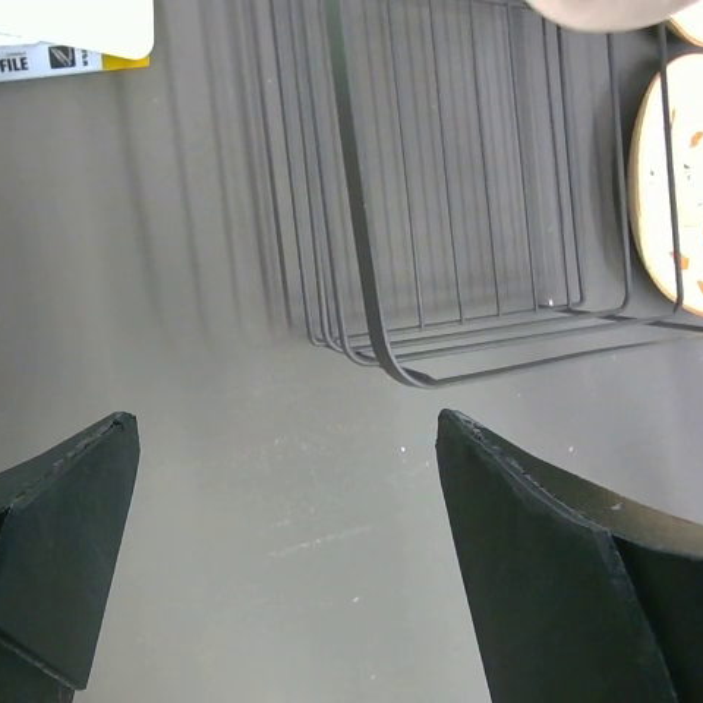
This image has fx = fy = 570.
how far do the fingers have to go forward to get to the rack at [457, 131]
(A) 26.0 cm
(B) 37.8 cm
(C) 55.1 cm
A

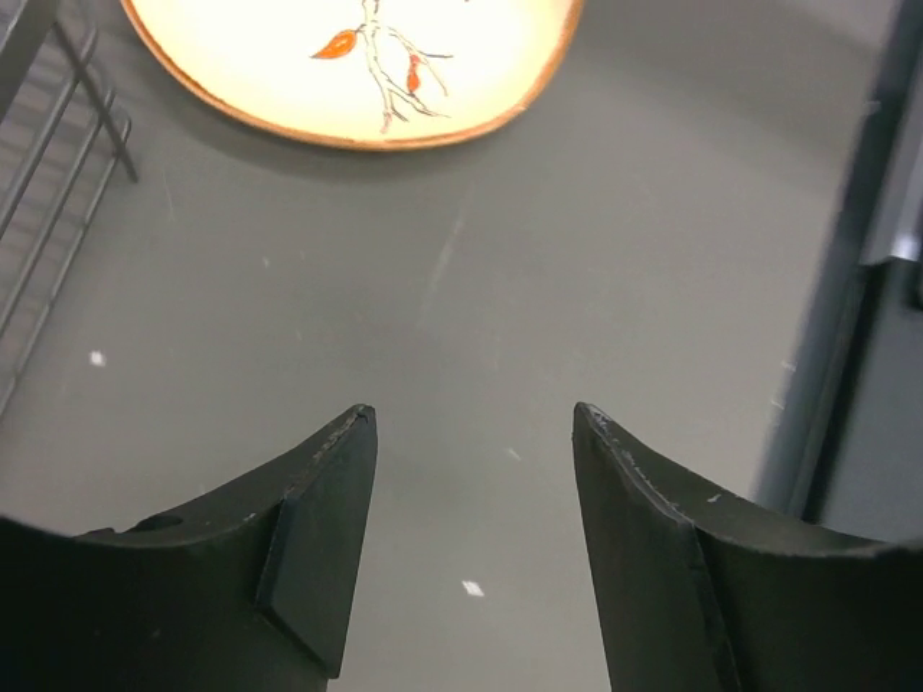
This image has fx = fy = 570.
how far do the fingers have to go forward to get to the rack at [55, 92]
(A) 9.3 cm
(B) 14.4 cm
B

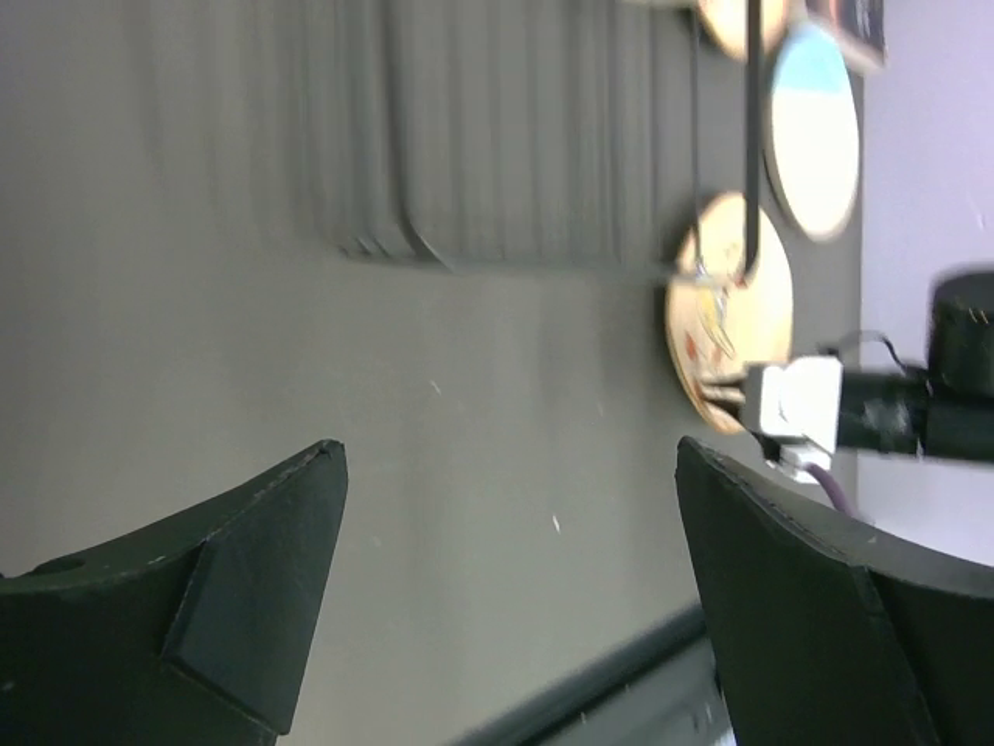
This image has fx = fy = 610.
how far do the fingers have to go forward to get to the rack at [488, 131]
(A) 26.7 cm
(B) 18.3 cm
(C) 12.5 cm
A

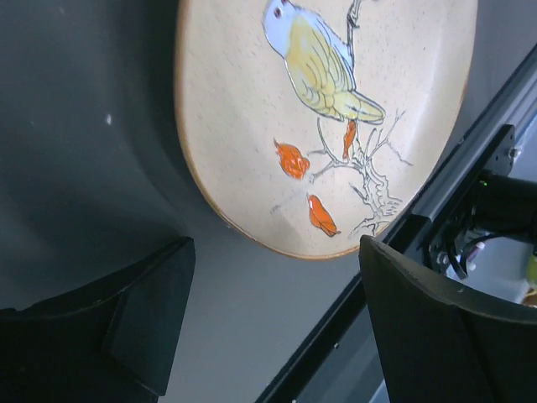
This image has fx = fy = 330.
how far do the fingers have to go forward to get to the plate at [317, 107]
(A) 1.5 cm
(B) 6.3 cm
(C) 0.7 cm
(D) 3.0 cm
B

